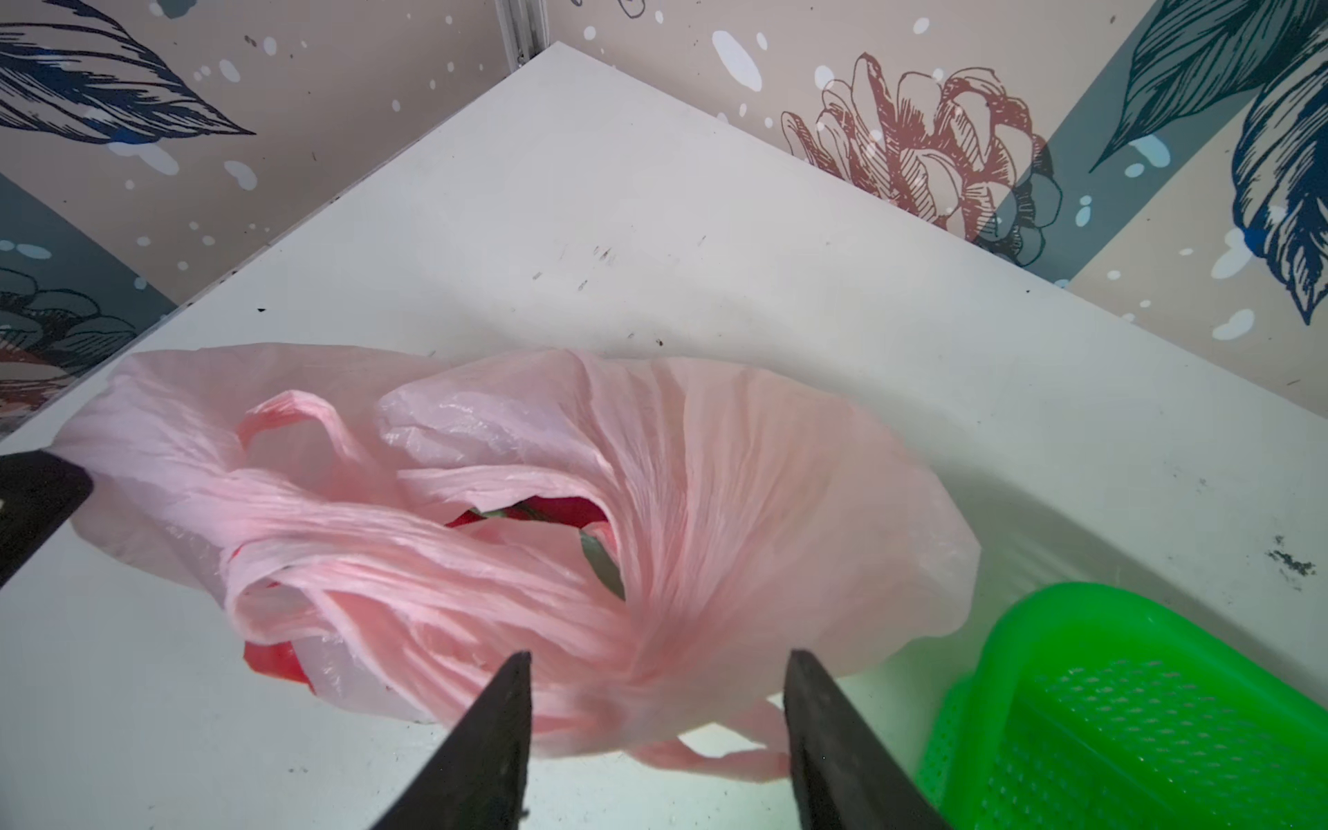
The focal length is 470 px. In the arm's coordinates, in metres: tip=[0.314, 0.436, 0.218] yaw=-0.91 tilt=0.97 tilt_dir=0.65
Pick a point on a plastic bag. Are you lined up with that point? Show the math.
Plastic bag: pixel (274, 499)
Going straight down, the gripper lands at: (655, 681)
Offset right in the image ≈ -0.128 m
Offset up in the image ≈ 0.047 m
Image right, in the arm's axes = (cos(yaw), sin(yaw)) = (cos(-0.91), sin(-0.91)) = (0.614, -0.790)
Image up, in the arm's axes = (-sin(yaw), cos(yaw)) = (0.790, 0.614)
Move = offset right × image right + offset up × image up = -0.128 × (0.614, -0.790) + 0.047 × (0.790, 0.614) = (-0.041, 0.130) m
Target = tip + move = (0.314, 0.436) + (-0.041, 0.130) = (0.273, 0.566) m
Distance to move = √((-0.041)² + 0.130²) = 0.136 m
Lined up (within 0.02 m)? 0.136 ≥ 0.02, so no
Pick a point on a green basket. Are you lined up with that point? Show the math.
Green basket: pixel (1113, 721)
Going straight down, the gripper lands at: (655, 681)
Offset right in the image ≈ 0.246 m
Offset up in the image ≈ -0.015 m
Image right, in the arm's axes = (cos(yaw), sin(yaw)) = (cos(-0.91), sin(-0.91)) = (0.614, -0.790)
Image up, in the arm's axes = (-sin(yaw), cos(yaw)) = (0.790, 0.614)
Move = offset right × image right + offset up × image up = 0.246 × (0.614, -0.790) + (-0.015) × (0.790, 0.614) = (0.139, -0.204) m
Target = tip + move = (0.314, 0.436) + (0.139, -0.204) = (0.453, 0.232) m
Distance to move = √(0.139² + (-0.204)²) = 0.247 m
Lined up (within 0.02 m)? 0.247 ≥ 0.02, so no
